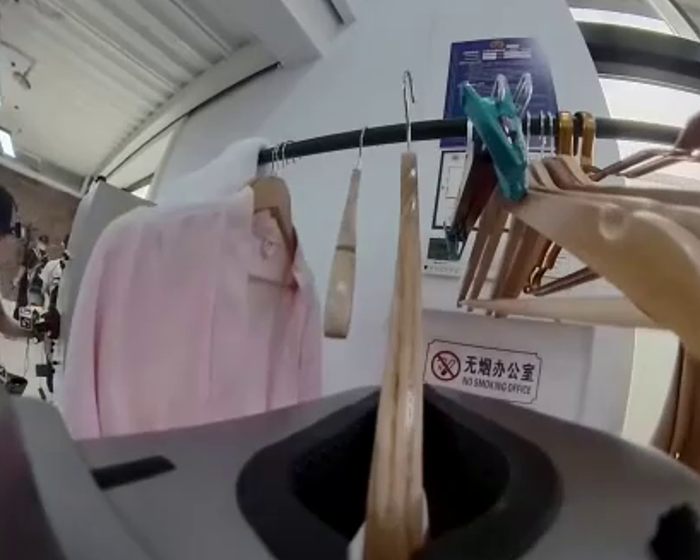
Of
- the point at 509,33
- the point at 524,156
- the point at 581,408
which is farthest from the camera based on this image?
the point at 509,33

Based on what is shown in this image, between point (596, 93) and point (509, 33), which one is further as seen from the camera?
point (509, 33)

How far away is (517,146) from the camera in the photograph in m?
0.104

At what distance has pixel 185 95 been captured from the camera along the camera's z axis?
1656mm

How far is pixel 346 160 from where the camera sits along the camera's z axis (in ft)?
2.433

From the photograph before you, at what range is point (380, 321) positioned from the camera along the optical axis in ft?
2.003

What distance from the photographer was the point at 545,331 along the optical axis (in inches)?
16.60

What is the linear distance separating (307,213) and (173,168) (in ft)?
4.741

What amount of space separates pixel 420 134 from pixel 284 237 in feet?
0.856

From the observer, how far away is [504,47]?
526mm

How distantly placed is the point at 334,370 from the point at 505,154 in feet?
2.075

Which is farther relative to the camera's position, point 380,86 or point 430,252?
point 380,86

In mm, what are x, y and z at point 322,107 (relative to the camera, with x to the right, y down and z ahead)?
(-128, -659, 886)

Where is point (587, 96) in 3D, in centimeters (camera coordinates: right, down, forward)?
(59.1, -47.3, 39.1)

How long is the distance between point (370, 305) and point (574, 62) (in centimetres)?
91.4

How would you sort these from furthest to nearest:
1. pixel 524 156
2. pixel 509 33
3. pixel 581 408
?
pixel 509 33 → pixel 581 408 → pixel 524 156

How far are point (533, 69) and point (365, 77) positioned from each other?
0.592 m

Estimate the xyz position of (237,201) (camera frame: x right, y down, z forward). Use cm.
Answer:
(-13.7, -9.1, 29.7)

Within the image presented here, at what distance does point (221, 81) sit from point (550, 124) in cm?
194.3

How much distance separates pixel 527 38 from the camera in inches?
19.25

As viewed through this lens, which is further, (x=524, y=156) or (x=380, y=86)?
(x=380, y=86)

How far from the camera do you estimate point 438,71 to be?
0.635m

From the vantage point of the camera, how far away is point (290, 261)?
0.438 m
